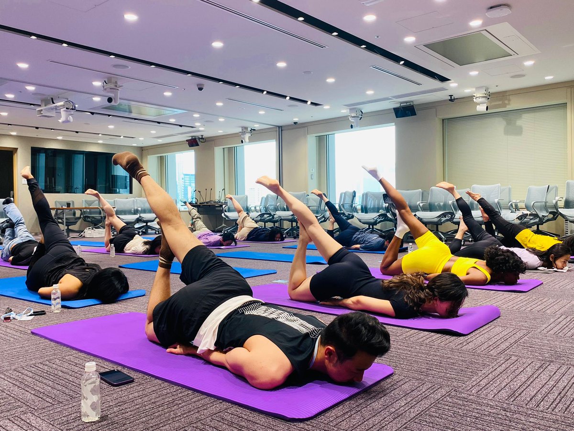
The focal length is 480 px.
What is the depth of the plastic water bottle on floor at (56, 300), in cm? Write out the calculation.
Edges: (55, 284), (56, 312)
Physical span ≈ 19.4 cm
Span in pixels = √((56 - 55)² + (312 - 284)²) = 28 px
Distance = focal length · physical span / span in pixels = 480 · 19.4 / 28 = 332.6 cm
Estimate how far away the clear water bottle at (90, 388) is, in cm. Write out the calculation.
Edges: (91, 361), (90, 422)
Physical span ≈ 20.3 cm
Span in pixels = √((91 - 90)² + (422 - 361)²) = 61 px
Distance = focal length · physical span / span in pixels = 480 · 20.3 / 61 = 159.7 cm
